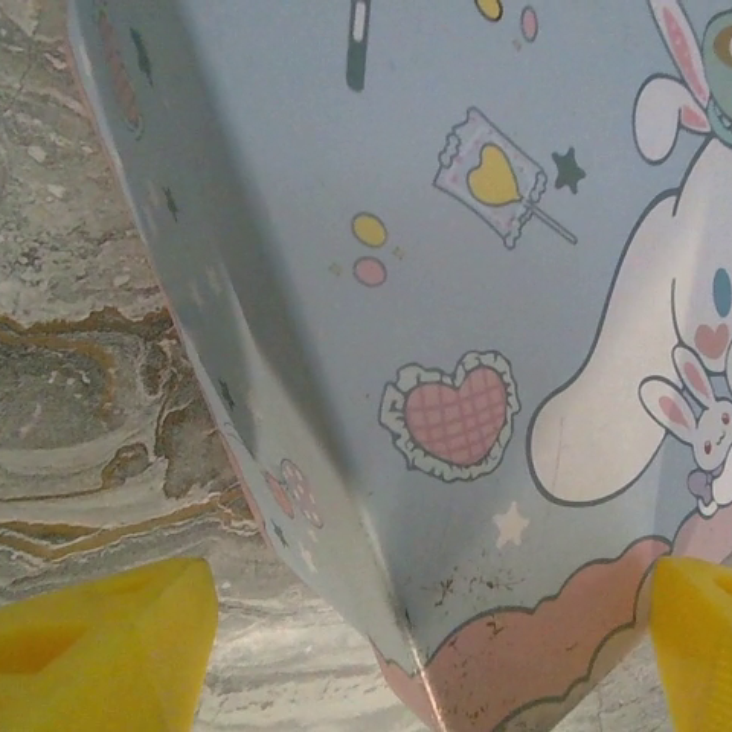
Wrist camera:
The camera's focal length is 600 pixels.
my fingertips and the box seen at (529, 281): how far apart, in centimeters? approximately 5.1 centimeters
